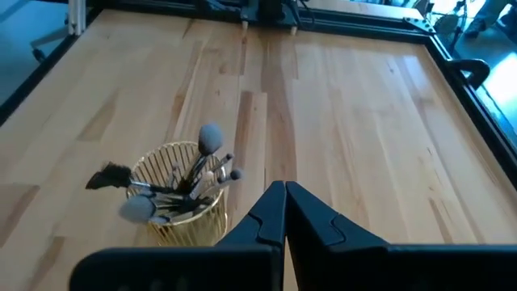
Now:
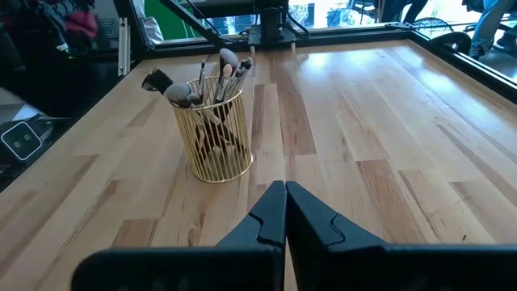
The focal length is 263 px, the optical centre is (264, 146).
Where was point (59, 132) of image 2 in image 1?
out of view
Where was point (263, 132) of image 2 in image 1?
[244, 181]
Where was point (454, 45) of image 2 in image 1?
[468, 74]
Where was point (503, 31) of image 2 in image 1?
[511, 7]
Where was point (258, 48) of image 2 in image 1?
[252, 24]
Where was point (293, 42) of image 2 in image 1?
[295, 25]
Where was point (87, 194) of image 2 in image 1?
[21, 258]
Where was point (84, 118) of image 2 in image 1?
[19, 112]
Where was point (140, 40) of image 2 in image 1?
out of view
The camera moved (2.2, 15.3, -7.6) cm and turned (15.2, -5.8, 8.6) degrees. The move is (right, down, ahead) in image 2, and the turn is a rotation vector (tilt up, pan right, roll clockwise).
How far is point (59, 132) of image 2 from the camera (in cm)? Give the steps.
In image 1: out of view, so can't triangulate
Estimated depth: about 42.5 cm
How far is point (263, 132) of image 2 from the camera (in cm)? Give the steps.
In image 1: (244, 181)
Lens distortion: small
Without the rotation = (244, 181) rotated by (-15.2, 5.8, -8.6) degrees = (282, 257)
Disparity in y = 257 - 132 = 125 px
Pixels from centre = 257 - 146 = 111 px
Depth = (focal length * move down - pixels from centre * move ahead) / disparity = (263 * 15.3 - 111 * (-7.6)) / 125 = (4023.9 - (-843.6)) / 125 = 4867.5 / 125 = 38.9 cm
